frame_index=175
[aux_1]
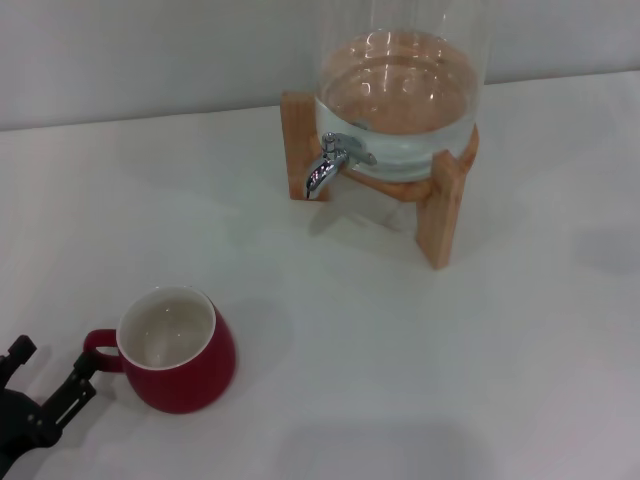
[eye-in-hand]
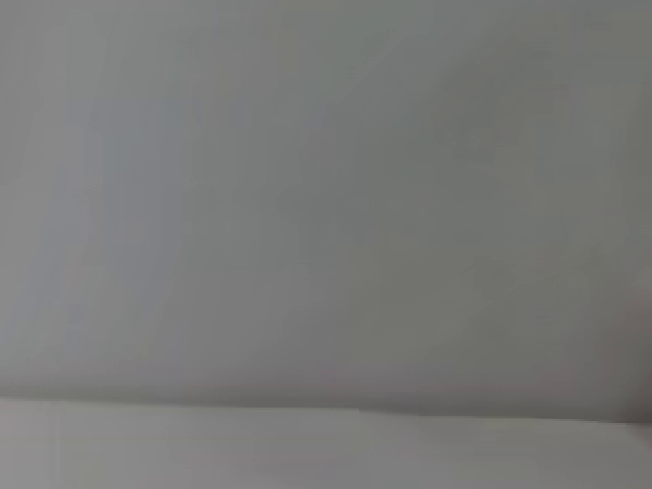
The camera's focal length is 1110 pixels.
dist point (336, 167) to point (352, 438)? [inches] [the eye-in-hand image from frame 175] about 5 inches
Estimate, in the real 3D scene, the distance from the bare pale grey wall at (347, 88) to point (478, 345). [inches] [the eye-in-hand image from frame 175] about 6 inches
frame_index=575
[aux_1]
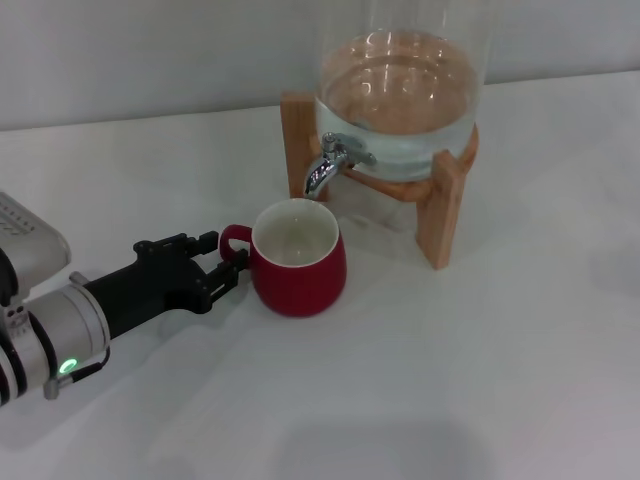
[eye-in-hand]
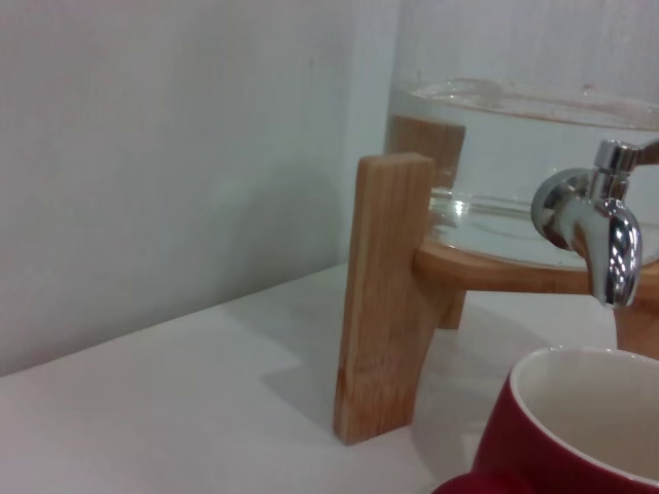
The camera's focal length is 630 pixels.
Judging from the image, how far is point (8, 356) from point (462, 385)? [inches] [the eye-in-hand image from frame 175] about 9 inches
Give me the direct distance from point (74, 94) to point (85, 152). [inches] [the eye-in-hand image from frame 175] about 1 inch
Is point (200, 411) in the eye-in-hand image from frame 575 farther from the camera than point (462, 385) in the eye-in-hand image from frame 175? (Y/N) N
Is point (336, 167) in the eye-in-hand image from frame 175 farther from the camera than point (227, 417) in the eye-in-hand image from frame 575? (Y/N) Y
